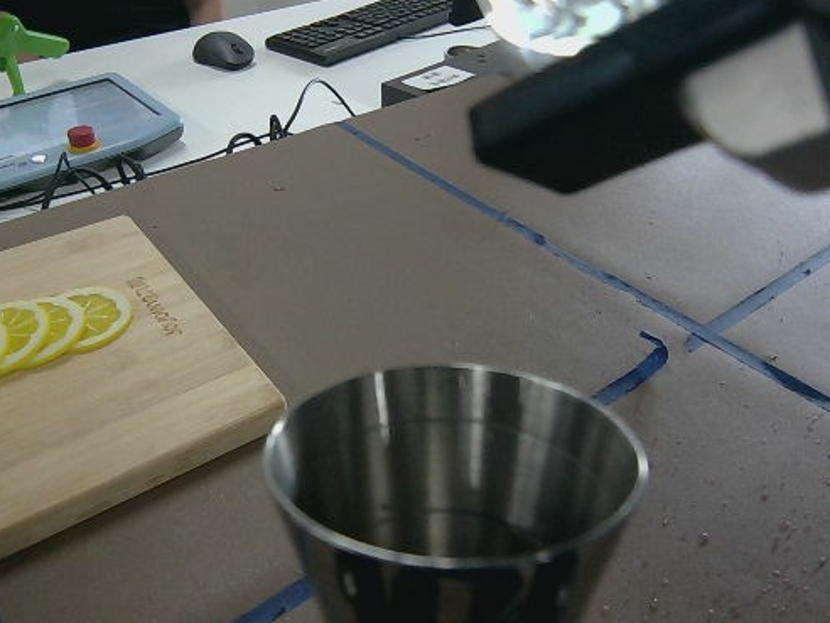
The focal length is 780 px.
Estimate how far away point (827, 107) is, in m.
0.074
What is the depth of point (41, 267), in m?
0.509
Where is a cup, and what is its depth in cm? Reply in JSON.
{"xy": [454, 498], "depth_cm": 13.4}
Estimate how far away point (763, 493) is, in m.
0.370
